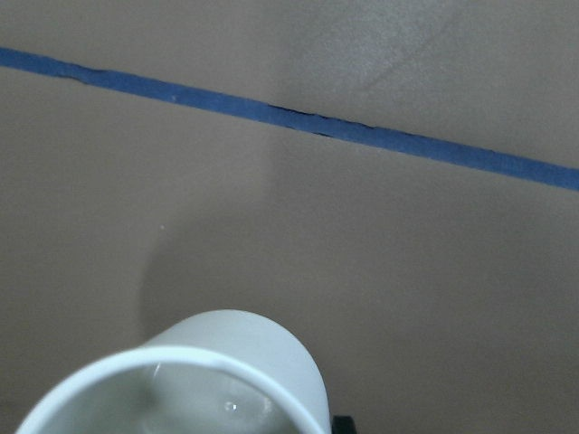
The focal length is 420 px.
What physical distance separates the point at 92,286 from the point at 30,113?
93 mm

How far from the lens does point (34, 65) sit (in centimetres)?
21.2

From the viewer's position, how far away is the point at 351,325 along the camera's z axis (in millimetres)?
197

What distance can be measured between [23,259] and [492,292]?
0.227 metres

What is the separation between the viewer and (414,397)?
194 mm

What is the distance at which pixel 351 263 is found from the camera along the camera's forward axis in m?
0.199

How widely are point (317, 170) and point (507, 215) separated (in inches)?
3.59

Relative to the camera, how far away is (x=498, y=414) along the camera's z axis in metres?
0.191

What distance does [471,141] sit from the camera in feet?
0.649

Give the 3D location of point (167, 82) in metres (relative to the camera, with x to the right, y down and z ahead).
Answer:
(-0.061, -0.066, 0.208)

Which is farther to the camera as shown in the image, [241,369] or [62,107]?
[62,107]

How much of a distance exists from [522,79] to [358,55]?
78 mm

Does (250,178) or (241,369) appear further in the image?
(250,178)

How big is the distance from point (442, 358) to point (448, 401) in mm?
20

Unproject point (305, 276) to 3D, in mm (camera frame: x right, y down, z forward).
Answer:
(7, 29, 200)

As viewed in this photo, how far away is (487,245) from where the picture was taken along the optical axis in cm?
19.5

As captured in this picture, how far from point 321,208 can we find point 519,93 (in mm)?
108

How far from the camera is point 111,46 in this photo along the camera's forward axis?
0.688ft

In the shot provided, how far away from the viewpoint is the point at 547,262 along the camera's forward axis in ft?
0.634

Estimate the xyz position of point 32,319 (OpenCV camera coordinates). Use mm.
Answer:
(-128, 51, 206)
